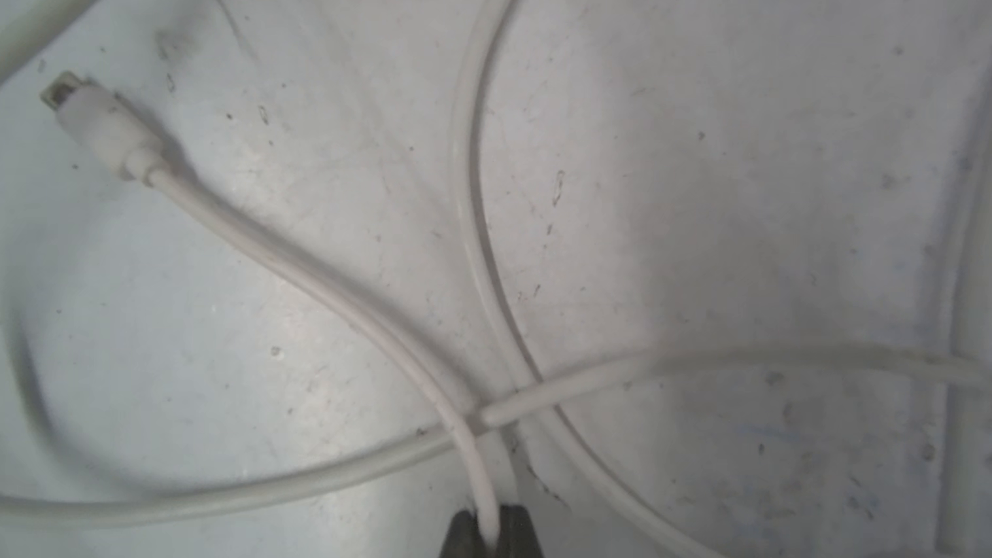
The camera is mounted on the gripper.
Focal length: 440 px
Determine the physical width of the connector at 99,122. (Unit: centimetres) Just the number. 1.2
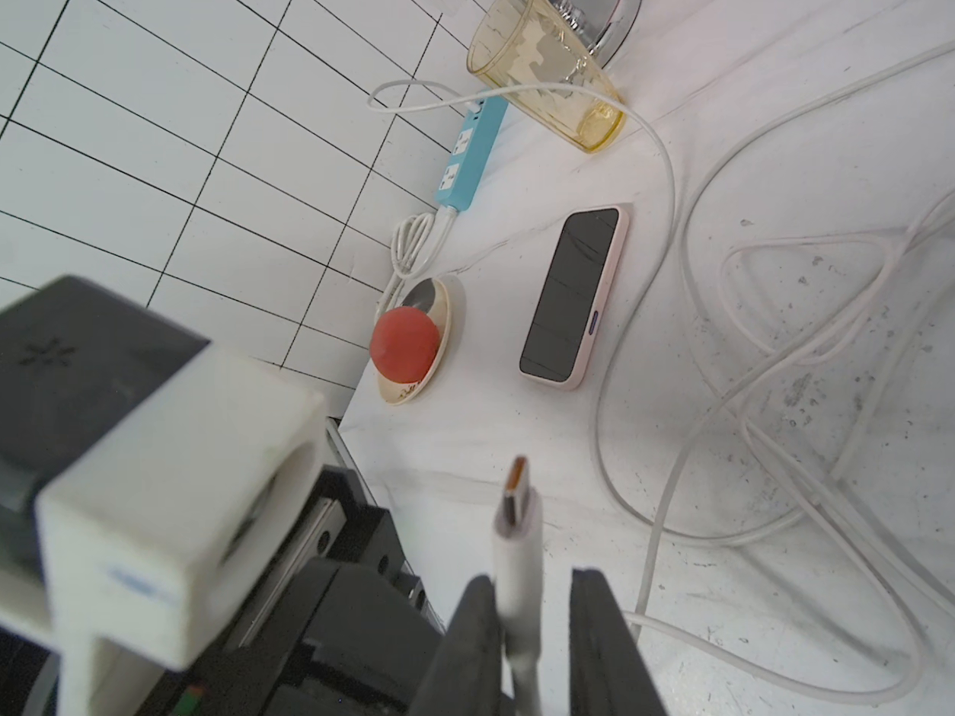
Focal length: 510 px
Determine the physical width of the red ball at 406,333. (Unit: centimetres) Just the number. 7.2
